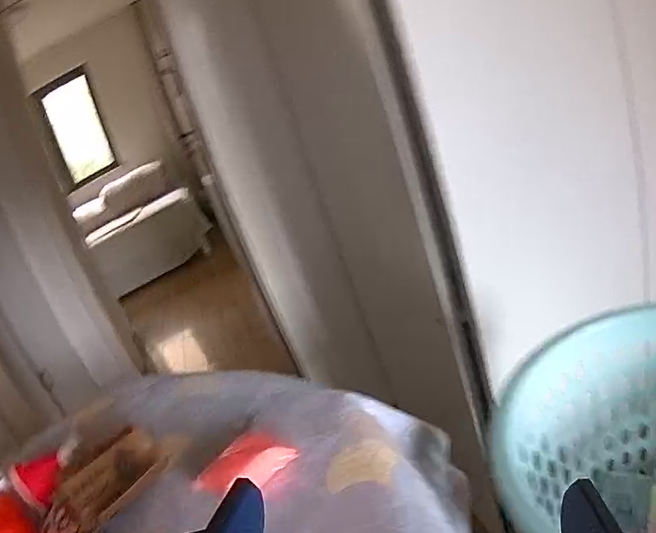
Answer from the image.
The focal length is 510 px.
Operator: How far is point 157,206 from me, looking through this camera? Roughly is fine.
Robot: 377 cm
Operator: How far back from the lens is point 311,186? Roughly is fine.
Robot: 112 cm
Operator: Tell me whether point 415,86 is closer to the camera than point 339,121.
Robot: yes
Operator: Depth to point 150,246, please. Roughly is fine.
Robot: 367 cm
